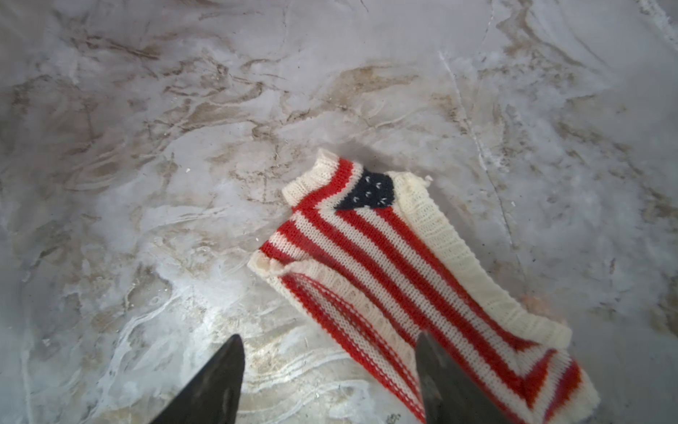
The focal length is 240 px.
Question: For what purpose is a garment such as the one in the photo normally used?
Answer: It is normally worn on the body to provide warmth.

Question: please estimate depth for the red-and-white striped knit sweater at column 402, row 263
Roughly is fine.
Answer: 15 centimetres.

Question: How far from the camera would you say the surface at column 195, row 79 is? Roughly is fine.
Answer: 19 centimetres.

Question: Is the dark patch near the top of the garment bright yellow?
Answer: No, it is dark navy blue.

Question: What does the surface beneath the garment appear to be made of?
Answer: The surface appears to be made of marble or a marble-patterned material.

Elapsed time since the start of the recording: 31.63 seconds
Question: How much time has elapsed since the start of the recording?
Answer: The elapsed time since the start of the recording is 31.63 seconds.

